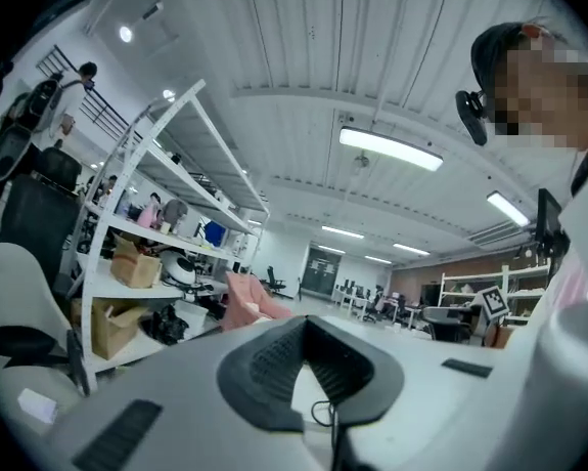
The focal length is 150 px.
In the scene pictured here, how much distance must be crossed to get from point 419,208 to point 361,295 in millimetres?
3077

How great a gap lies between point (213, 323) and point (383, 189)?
10.802 feet

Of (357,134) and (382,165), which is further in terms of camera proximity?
(382,165)

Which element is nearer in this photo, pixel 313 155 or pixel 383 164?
pixel 383 164

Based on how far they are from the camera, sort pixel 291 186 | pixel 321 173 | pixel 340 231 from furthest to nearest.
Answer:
pixel 340 231 > pixel 291 186 > pixel 321 173

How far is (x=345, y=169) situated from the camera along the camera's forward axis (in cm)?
234.5

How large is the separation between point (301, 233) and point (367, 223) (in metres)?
2.36

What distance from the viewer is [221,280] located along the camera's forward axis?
2003 mm

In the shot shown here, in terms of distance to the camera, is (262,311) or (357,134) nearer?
(357,134)

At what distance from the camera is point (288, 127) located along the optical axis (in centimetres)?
187.1

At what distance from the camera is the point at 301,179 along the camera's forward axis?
3.01 metres

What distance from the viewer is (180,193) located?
4.037ft

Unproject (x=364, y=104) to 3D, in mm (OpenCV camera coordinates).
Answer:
(645, -1245, 1114)

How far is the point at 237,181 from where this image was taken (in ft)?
5.38

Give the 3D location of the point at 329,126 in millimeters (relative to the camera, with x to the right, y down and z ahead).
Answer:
(433, -1378, 1673)

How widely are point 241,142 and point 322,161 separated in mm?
1317

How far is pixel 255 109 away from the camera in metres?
1.66

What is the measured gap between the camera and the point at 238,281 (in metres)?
1.57

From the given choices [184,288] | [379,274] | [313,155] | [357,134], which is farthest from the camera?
[379,274]

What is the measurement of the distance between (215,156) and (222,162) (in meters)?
0.09

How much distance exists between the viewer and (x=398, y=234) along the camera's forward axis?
12.797 ft

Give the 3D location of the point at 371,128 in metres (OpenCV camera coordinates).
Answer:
(0.782, -1.113, 1.288)

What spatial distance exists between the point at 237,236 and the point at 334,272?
12.635ft
